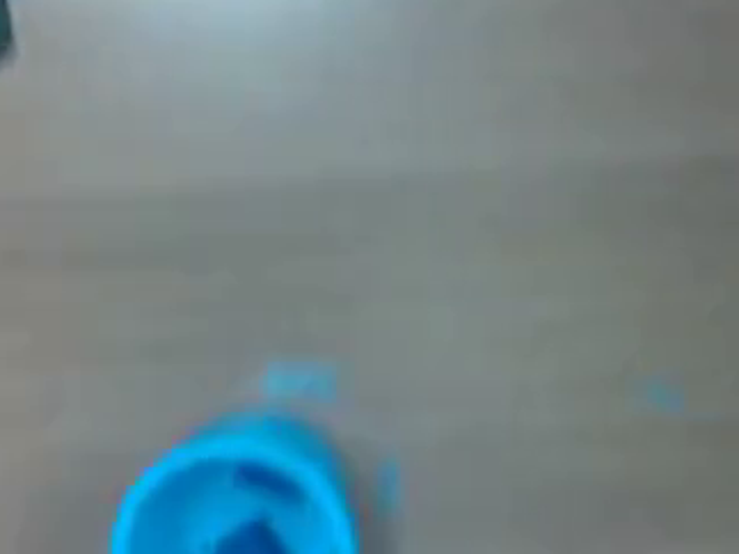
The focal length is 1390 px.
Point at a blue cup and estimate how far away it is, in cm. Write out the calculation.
Location: (236, 550)
Endpoints: (110, 547), (358, 547)
Apparent span = 358 - 110 = 248 px
True span ≈ 10.0 cm
Depth = focal length × true span / apparent span = 1390 × 10.0 / 248 = 56.0 cm
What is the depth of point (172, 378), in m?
0.62
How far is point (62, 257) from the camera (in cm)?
61.4
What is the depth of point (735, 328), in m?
0.61
